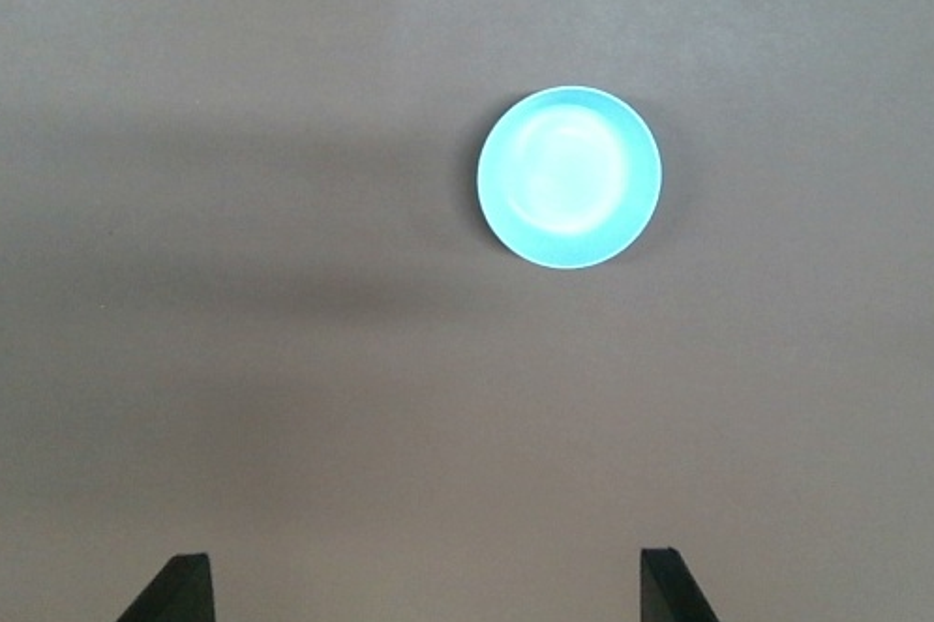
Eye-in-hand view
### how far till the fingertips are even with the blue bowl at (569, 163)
0.361 metres

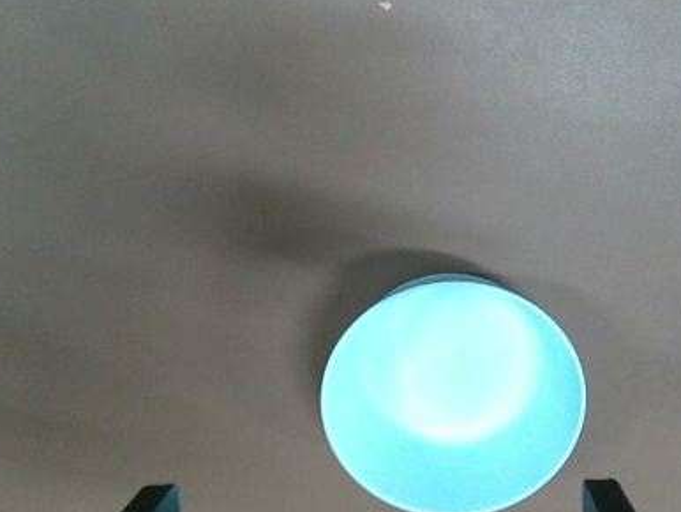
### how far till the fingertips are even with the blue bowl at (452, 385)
0.183 metres

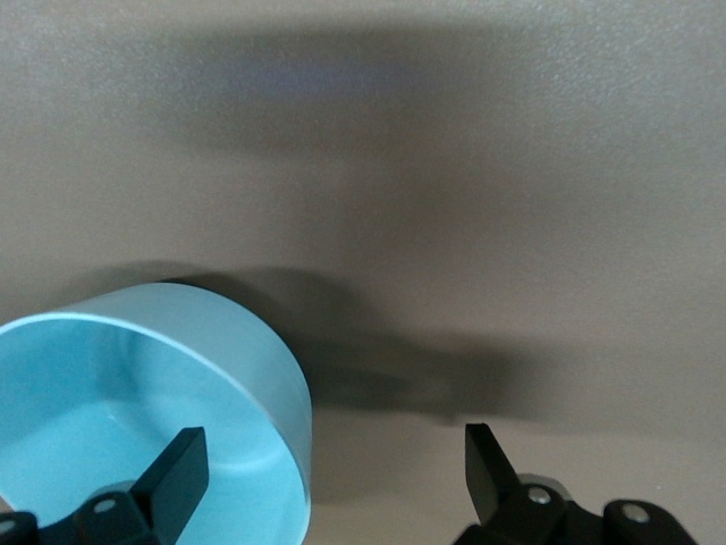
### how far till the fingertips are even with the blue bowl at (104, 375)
0.022 metres

